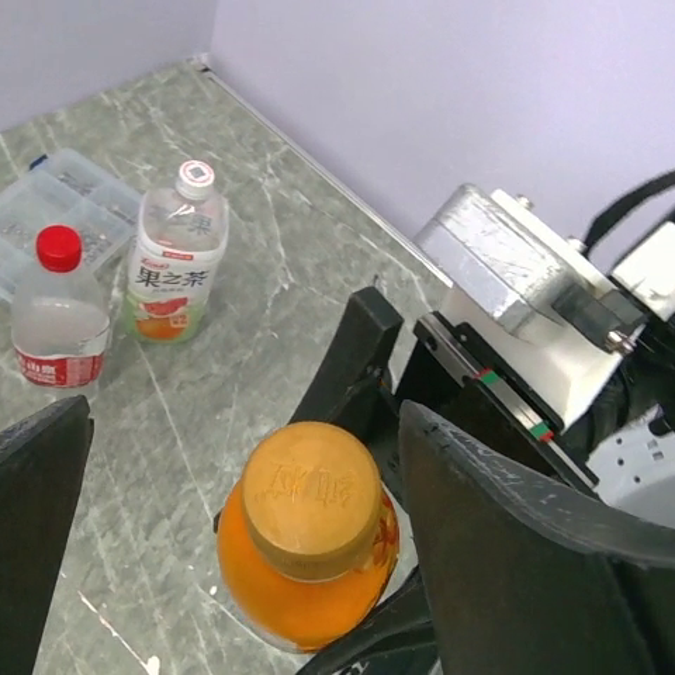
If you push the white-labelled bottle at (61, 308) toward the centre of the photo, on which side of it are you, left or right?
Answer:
left
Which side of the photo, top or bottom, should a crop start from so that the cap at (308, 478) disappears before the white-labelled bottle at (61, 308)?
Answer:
bottom
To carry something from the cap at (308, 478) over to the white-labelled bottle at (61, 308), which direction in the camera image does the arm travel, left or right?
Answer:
left
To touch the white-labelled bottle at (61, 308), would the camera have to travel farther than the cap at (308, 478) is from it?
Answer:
yes
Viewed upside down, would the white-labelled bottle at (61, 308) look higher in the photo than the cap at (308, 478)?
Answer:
no
